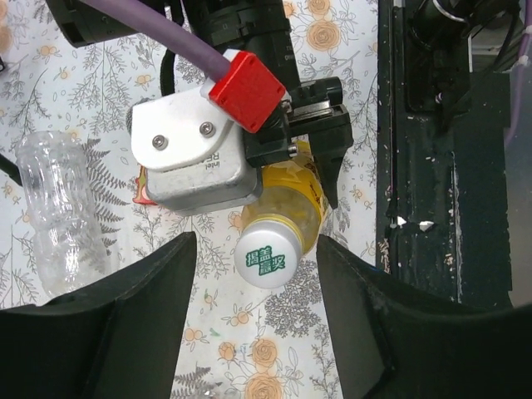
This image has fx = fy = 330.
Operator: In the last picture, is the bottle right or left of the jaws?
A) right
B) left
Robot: B)
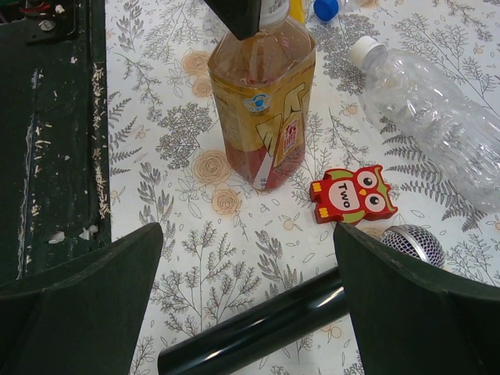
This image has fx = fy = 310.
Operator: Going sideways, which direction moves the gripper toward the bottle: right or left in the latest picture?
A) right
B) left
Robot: A)
